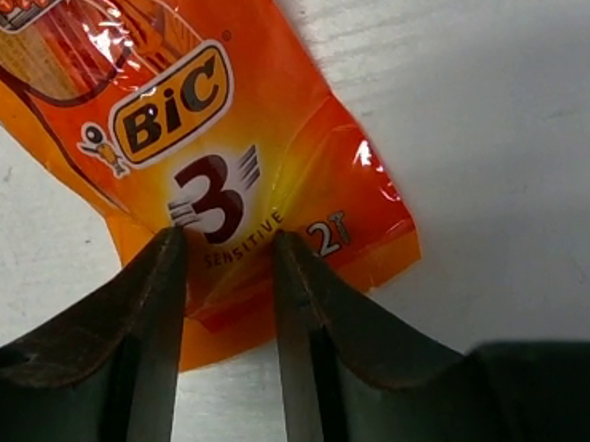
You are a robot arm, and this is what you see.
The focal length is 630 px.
lens-to-surface at (x=496, y=246) distance = 145mm
the surface at (x=158, y=192) camera depth = 136mm
closer one (the orange packet at (x=139, y=78), the surface at (x=550, y=332)) = the orange packet at (x=139, y=78)
the surface at (x=534, y=153) depth (from camera) = 140mm
the surface at (x=334, y=173) distance to camera = 141mm
